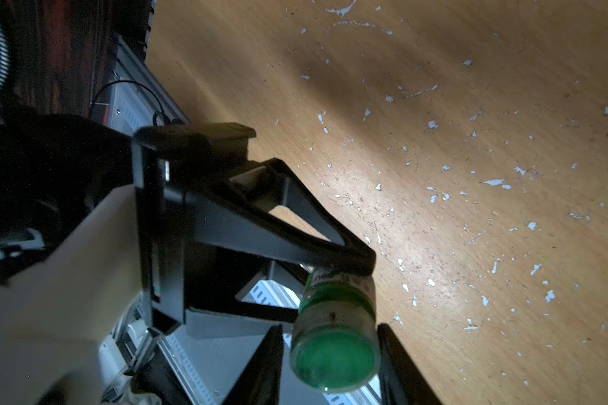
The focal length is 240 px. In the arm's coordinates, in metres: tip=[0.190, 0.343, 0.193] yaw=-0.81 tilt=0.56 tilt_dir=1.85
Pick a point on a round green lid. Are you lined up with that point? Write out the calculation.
Round green lid: at (335, 361)
Going straight down, the gripper lands at: (323, 338)
Error right in the picture ≈ 0.011 m
Error up in the picture ≈ 0.006 m (measured parallel to the ground, though from here the point appears below the landing spot)
Picture right, in the arm's axes = (cos(yaw), sin(yaw)) = (cos(-0.81), sin(-0.81)) = (0.689, -0.724)
Picture up, in the arm's axes = (-sin(yaw), cos(yaw)) = (0.724, 0.689)
Move = error right × picture right + error up × picture up = 0.011 × (0.689, -0.724) + 0.006 × (0.724, 0.689) = (0.012, -0.004) m
Target = tip + move = (0.190, 0.343) + (0.012, -0.004) = (0.202, 0.339) m
Distance to move = √(0.012² + (-0.004)²) = 0.013 m
Lined up (within 0.02 m)? 0.013 < 0.02, so yes
